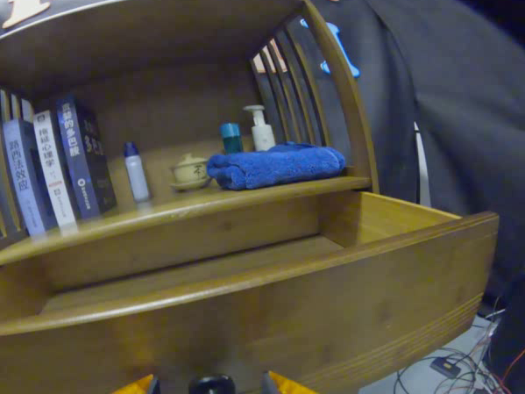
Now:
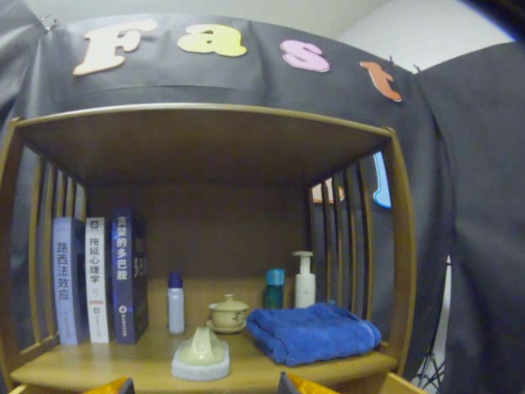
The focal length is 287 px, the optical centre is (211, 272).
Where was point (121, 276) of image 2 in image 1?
[74, 152]
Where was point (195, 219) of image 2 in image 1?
[140, 100]
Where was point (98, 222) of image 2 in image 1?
[44, 115]
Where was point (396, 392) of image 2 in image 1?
[373, 205]
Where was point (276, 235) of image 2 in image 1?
[226, 99]
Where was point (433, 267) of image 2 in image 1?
[399, 131]
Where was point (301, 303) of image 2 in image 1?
[261, 148]
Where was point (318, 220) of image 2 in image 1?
[263, 82]
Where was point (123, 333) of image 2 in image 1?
[86, 205]
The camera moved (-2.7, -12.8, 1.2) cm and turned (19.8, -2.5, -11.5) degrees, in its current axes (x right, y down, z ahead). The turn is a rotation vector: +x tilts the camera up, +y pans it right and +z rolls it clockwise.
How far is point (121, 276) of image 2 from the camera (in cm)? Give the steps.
In image 1: (74, 152)
Lens distortion: too large to triangulate
Depth ≈ 47.7 cm
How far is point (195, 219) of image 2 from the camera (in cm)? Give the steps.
In image 1: (140, 100)
Lens distortion: too large to triangulate
Depth ≈ 65.0 cm
